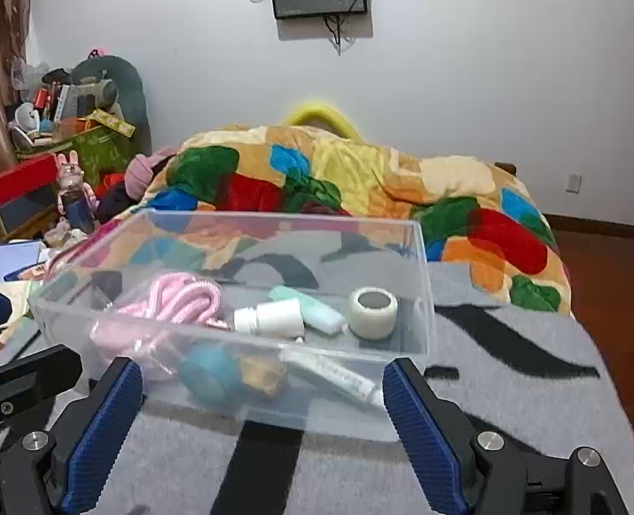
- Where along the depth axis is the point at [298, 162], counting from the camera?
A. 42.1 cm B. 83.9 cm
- B. 83.9 cm
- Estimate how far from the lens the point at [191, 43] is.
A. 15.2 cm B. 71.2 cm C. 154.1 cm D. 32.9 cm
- C. 154.1 cm
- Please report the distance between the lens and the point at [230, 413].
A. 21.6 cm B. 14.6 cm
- A. 21.6 cm
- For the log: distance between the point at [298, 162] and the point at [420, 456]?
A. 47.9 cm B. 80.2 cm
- B. 80.2 cm
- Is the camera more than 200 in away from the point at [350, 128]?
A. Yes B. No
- B. No
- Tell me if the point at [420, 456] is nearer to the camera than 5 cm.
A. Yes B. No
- B. No
